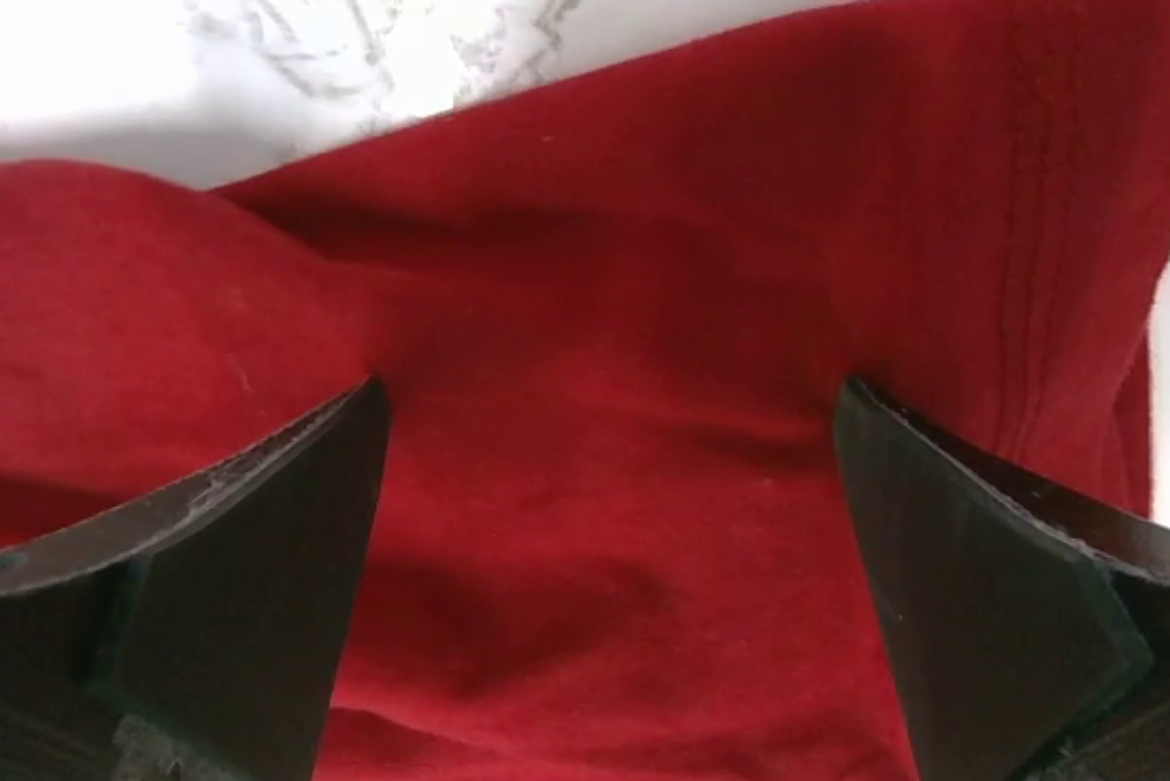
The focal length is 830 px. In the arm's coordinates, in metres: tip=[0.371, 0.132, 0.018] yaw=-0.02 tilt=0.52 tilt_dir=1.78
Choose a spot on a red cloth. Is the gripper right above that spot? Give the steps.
Red cloth: pixel (615, 279)
Where the gripper would land: (608, 407)
Error right in the picture ≈ 0.001 m
Error up in the picture ≈ 0.025 m
Picture right, in the arm's axes = (cos(yaw), sin(yaw)) = (cos(-0.02), sin(-0.02)) = (1.000, -0.020)
Picture up, in the arm's axes = (-sin(yaw), cos(yaw)) = (0.020, 1.000)
Move = error right * picture right + error up * picture up = 0.001 * (1.000, -0.020) + 0.025 * (0.020, 1.000) = (0.002, 0.025) m
Target = tip + move = (0.371, 0.132) + (0.002, 0.025) = (0.373, 0.157) m
Length of the move = sqrt(0.002^2 + 0.025^2) = 0.025 m
Lined up (within 0.02 m)? 0.025 >= 0.02, so no
